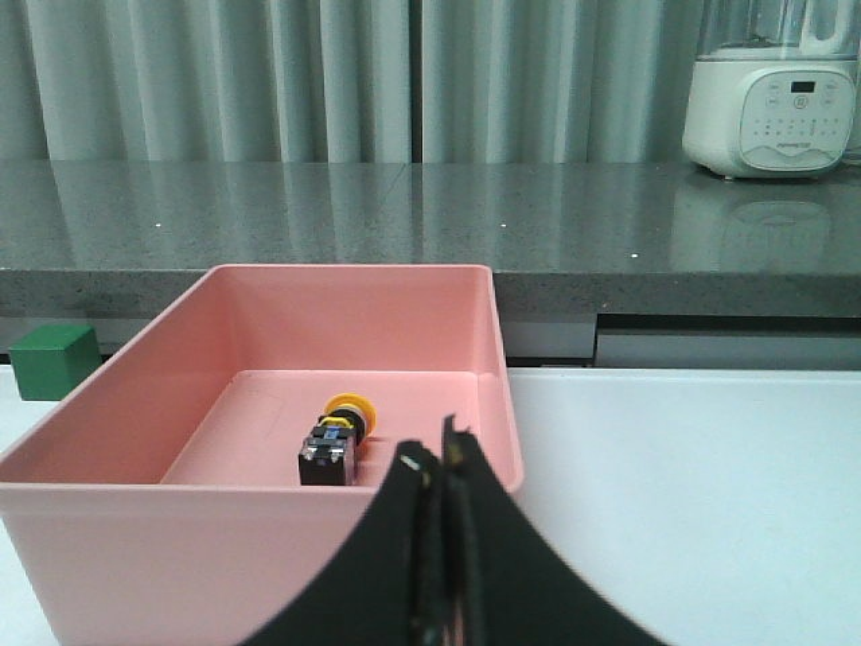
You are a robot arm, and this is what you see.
### Would the part of the pink bin at (81,540) be in the half of this photo touching the neighbouring image if the neighbour went on the right?
A. no
B. yes
A

### Drag the pink bin at (81,540) horizontally toward the nearest side edge of the frame. Which of its sides is at the back, left or right?
A. left
B. right
B

